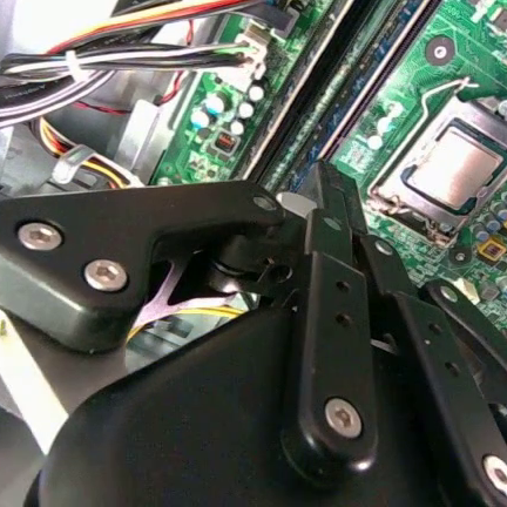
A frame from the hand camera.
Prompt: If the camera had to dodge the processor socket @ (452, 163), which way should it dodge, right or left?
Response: left

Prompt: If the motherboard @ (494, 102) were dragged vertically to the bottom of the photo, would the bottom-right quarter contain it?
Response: yes

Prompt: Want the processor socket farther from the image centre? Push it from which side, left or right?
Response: left

